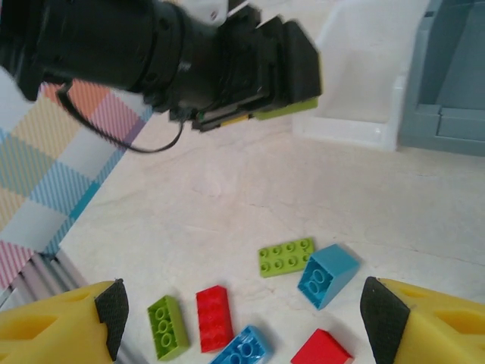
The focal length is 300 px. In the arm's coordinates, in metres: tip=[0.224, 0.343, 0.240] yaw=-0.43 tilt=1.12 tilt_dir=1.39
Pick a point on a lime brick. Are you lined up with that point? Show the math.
Lime brick: pixel (287, 256)
Going straight down, the gripper lands at: (361, 353)
Error right in the image ≈ -0.055 m
Error up in the image ≈ 0.094 m
Image right, in the arm's axes = (cos(yaw), sin(yaw)) = (cos(-0.43), sin(-0.43)) = (0.909, -0.417)
Image up, in the arm's axes = (-sin(yaw), cos(yaw)) = (0.417, 0.909)
Move = error right × image right + error up × image up = -0.055 × (0.909, -0.417) + 0.094 × (0.417, 0.909) = (-0.011, 0.108) m
Target = tip + move = (0.224, 0.343) + (-0.011, 0.108) = (0.213, 0.451) m
Length of the move = √((-0.011)² + 0.108²) = 0.109 m
Lined up (within 0.02 m)? 0.109 ≥ 0.02, so no
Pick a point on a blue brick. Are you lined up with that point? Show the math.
Blue brick: pixel (328, 273)
Going straight down, the gripper lands at: (361, 353)
Error right in the image ≈ -0.010 m
Error up in the image ≈ 0.063 m
Image right, in the arm's axes = (cos(yaw), sin(yaw)) = (cos(-0.43), sin(-0.43)) = (0.909, -0.417)
Image up, in the arm's axes = (-sin(yaw), cos(yaw)) = (0.417, 0.909)
Move = error right × image right + error up × image up = -0.010 × (0.909, -0.417) + 0.063 × (0.417, 0.909) = (0.017, 0.061) m
Target = tip + move = (0.224, 0.343) + (0.017, 0.061) = (0.241, 0.404) m
Length of the move = √(0.017² + 0.061²) = 0.063 m
Lined up (within 0.02 m)? 0.063 ≥ 0.02, so no
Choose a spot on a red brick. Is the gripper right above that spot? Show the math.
Red brick: pixel (214, 318)
Going straight down, the gripper lands at: (361, 353)
Error right in the image ≈ -0.142 m
Error up in the image ≈ 0.038 m
Image right, in the arm's axes = (cos(yaw), sin(yaw)) = (cos(-0.43), sin(-0.43)) = (0.909, -0.417)
Image up, in the arm's axes = (-sin(yaw), cos(yaw)) = (0.417, 0.909)
Move = error right × image right + error up × image up = -0.142 × (0.909, -0.417) + 0.038 × (0.417, 0.909) = (-0.113, 0.094) m
Target = tip + move = (0.224, 0.343) + (-0.113, 0.094) = (0.111, 0.437) m
Length of the move = √((-0.113)² + 0.094²) = 0.147 m
Lined up (within 0.02 m)? 0.147 ≥ 0.02, so no
